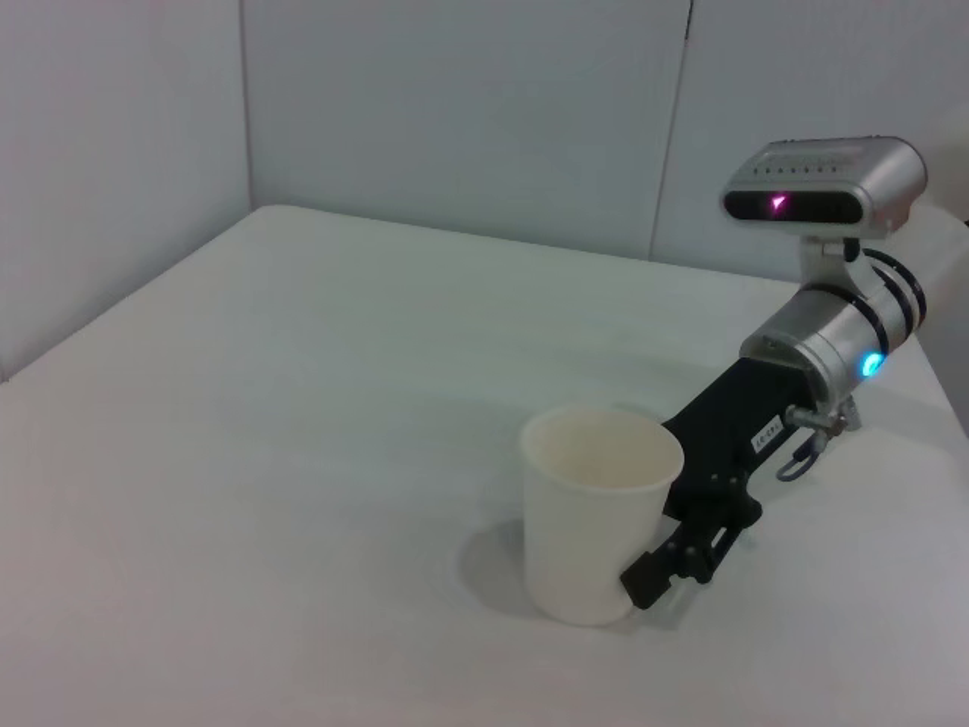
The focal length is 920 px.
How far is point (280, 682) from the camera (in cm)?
37.6
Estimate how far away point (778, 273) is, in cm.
83.1
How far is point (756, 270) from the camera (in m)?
0.834
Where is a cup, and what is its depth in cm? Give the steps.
Location: (603, 468)
Edges: (602, 409), (602, 623)
Size in the image = 623 - 409 = 214 px
Actual size ≈ 9.8 cm
Depth = focal length * actual size / size in the image = 920 * 9.8 / 214 = 42.1 cm
